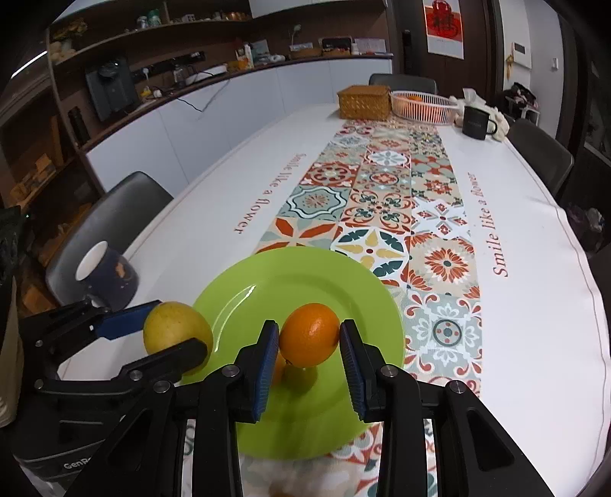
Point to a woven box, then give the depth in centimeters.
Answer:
(365, 101), 59.6 centimeters

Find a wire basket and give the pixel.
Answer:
(426, 105)

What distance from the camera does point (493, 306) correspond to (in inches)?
7.96

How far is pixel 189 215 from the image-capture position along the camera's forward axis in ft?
1.329

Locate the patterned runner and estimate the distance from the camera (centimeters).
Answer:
(386, 191), 35.9 centimeters

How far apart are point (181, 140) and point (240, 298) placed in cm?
104.3

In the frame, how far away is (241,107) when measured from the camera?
1.181 m

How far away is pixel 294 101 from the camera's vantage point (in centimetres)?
157.7

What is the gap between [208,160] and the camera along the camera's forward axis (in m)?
1.090

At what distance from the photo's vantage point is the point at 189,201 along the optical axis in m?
0.446

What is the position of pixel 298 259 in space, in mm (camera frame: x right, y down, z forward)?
(-11, -4, 264)

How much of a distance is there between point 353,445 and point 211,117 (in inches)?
54.54

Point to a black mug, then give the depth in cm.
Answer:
(476, 122), 47.5 cm

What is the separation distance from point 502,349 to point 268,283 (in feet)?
0.881

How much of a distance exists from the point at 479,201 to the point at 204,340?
434 mm

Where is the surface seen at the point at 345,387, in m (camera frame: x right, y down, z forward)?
(0.031, 0.104, 0.176)

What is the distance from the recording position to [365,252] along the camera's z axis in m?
0.281

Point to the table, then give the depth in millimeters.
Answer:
(214,214), 391 millimeters

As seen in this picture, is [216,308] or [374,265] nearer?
[216,308]

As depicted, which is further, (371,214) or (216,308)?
(371,214)

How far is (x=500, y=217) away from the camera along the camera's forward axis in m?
0.287
